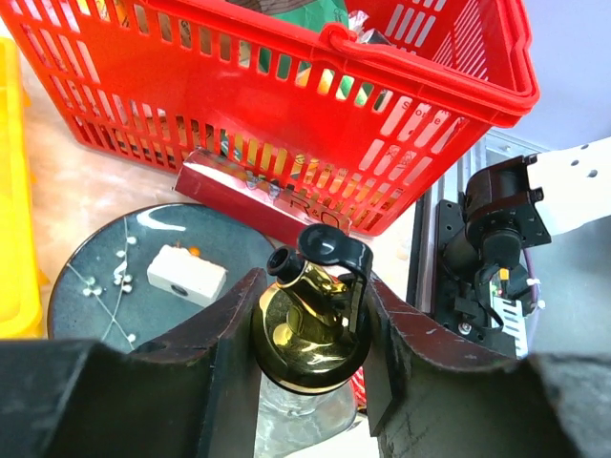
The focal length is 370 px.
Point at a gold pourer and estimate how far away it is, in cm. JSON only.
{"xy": [310, 324], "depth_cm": 11.1}
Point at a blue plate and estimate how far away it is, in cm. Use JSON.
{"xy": [117, 317], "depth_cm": 33.7}
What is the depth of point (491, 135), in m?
0.636
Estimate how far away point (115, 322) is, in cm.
33.3
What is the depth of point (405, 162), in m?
0.337
